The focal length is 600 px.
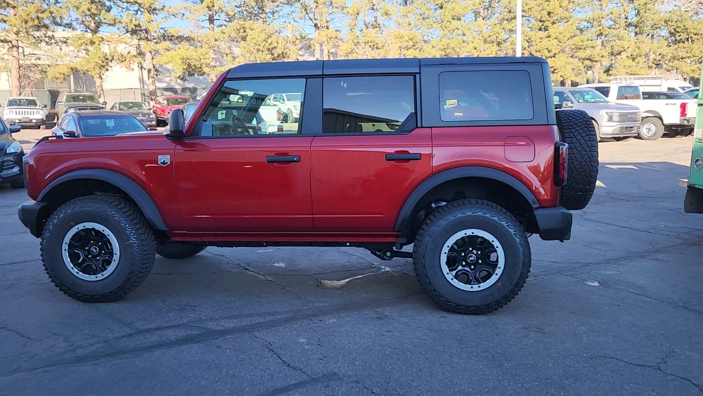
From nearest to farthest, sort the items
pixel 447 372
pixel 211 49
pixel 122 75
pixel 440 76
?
pixel 447 372 < pixel 440 76 < pixel 211 49 < pixel 122 75

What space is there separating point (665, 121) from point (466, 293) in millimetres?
18520

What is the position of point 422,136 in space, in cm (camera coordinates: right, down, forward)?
(55, -47, 464)

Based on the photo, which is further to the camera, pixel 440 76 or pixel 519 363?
pixel 440 76

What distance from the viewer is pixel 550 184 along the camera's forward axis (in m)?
4.58

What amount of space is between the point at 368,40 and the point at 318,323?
31.4 m

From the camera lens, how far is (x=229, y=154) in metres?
4.79

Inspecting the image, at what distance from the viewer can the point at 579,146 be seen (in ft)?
15.9

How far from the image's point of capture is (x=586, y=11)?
126 ft

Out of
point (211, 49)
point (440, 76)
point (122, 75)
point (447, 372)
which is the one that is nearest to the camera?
point (447, 372)

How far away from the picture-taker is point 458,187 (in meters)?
4.93

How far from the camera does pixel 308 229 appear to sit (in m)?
4.86

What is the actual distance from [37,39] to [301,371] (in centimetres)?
3820

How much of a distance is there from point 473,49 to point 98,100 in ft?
69.4

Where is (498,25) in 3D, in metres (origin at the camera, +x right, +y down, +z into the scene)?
(9.18, -10.80, 37.38)

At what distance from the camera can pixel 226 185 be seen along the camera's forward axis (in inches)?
190

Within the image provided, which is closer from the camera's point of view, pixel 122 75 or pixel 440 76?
pixel 440 76

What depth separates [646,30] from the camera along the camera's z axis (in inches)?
1603

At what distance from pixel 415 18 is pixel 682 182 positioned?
30.9m

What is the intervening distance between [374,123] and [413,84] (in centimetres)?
44

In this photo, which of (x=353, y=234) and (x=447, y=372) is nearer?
(x=447, y=372)

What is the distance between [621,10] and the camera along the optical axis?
125ft

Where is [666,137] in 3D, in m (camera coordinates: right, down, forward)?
(11.26, -2.15, 21.38)
